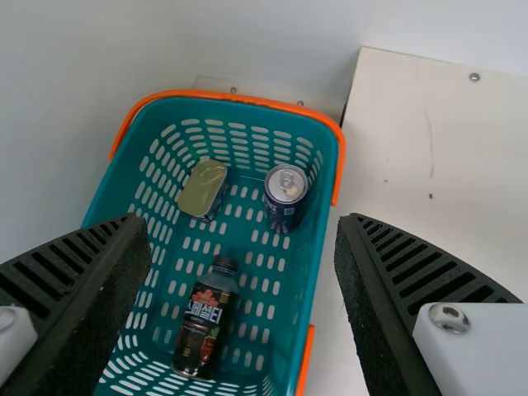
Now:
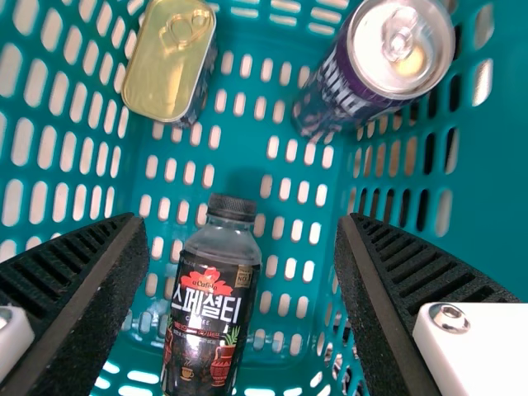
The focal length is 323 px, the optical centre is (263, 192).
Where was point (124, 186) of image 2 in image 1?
[170, 251]
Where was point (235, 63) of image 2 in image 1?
[238, 191]
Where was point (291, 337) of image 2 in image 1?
[257, 357]
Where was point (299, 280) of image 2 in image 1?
[265, 317]
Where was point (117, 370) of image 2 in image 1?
[146, 358]
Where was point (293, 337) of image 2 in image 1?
[258, 356]
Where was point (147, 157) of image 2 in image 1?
[184, 237]
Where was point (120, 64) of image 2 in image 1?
[179, 189]
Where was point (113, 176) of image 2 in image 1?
[166, 243]
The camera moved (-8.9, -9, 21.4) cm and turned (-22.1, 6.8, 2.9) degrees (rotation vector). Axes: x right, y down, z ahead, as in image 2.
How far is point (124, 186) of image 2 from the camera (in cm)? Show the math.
In image 1: (170, 251)
Lens distortion: small
Without the rotation = (170, 251) rotated by (22.1, -6.8, -2.9) degrees = (126, 130)
Disparity in y = 130 − 186 = -56 px
Pixels from centre = 130 − 192 = -62 px
Depth = (focal length × move down − pixels from centre × move ahead) ÷ disparity = (323 × (-9) − (-62) × 21.4) ÷ (-56) = (-2907 − (-1326.8)) ÷ (-56) = -1580.2 ÷ (-56) = 28.2 cm
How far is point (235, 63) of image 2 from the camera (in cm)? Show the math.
In image 1: (238, 191)
Lens distortion: small
Without the rotation = (238, 191) rotated by (22.1, -6.8, -2.9) degrees = (191, 61)
Disparity in x = 191 − 235 = -44 px
Pixels from centre = 191 − 263 = -72 px
Depth = (focal length × move right − pixels from centre × move ahead) ÷ disparity = (323 × (-8.9) − (-72) × 21.4) ÷ (-44) = (-2874.7 − (-1540.8)) ÷ (-44) = -1333.9 ÷ (-44) = 30.3 cm
